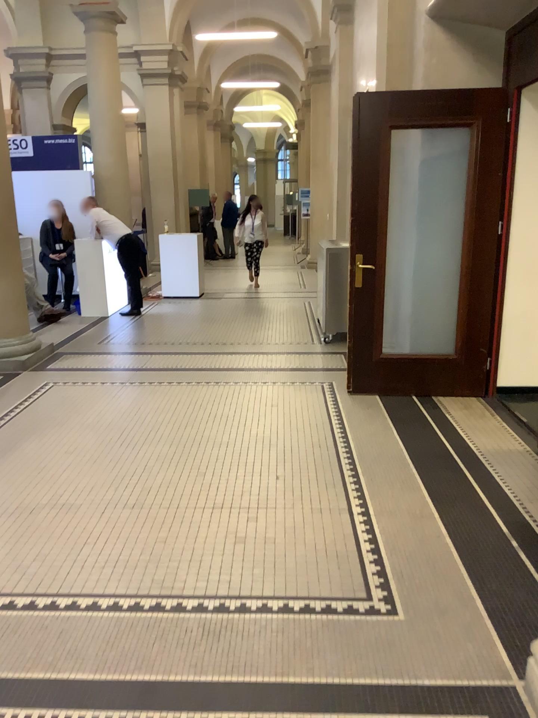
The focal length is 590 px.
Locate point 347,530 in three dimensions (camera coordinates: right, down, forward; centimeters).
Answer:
(36, 81, 269)

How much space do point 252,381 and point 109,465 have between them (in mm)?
1792

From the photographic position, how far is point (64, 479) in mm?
3201

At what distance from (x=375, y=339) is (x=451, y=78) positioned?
6.33 ft

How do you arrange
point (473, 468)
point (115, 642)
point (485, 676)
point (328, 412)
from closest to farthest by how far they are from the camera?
point (485, 676), point (115, 642), point (473, 468), point (328, 412)

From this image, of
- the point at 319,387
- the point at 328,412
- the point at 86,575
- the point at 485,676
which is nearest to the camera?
the point at 485,676

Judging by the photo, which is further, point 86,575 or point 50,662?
point 86,575

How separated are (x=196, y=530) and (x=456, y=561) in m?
1.13

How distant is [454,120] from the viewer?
13.7 feet

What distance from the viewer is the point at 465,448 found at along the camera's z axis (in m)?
3.54

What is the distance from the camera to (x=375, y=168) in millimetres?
4176

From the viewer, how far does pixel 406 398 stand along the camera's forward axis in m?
4.45

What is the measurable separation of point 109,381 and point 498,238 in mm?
3193

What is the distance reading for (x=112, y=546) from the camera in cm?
258

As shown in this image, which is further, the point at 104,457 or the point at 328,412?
the point at 328,412

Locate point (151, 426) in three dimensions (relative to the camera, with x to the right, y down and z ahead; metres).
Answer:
(-0.77, 0.50, 3.95)

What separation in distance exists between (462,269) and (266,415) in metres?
1.85

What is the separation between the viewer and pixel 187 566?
2.44m

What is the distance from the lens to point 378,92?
428cm

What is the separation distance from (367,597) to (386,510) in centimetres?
66

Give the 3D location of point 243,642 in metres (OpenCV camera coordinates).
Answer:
(-0.08, 0.99, 2.02)

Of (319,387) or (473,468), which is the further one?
(319,387)

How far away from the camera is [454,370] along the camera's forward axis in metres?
4.56
